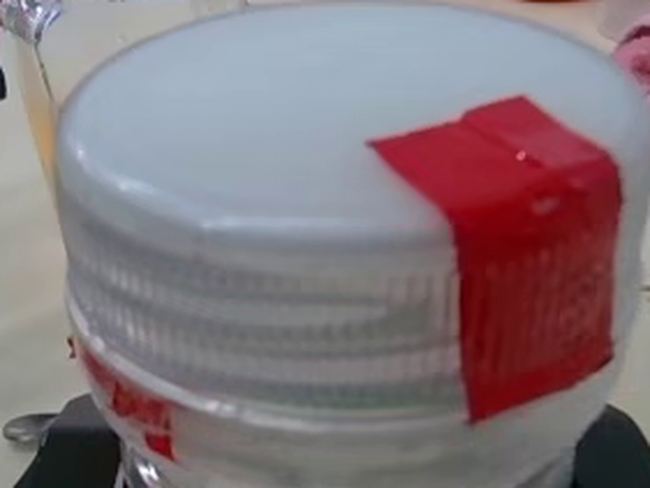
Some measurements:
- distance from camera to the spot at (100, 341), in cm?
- It's roughly 5.8 cm from the lens.
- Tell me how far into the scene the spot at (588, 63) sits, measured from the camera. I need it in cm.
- I'd estimate 6.8 cm.
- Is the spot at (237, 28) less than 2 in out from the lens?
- Nope
